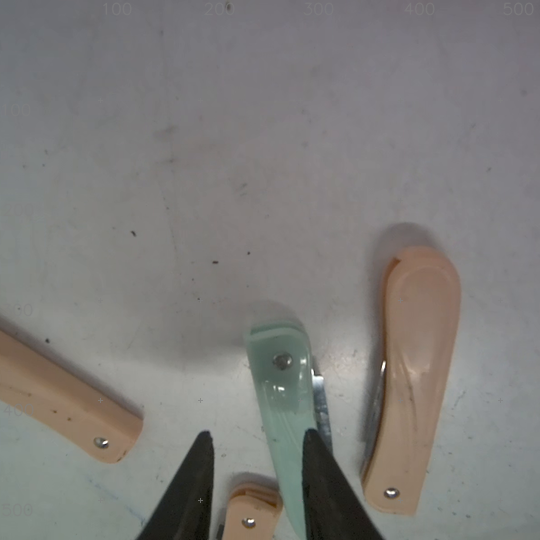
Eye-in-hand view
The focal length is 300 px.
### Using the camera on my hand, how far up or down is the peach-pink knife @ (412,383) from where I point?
0.011 m up

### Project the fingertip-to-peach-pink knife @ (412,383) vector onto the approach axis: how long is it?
0.012 m

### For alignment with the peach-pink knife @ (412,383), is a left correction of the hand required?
No

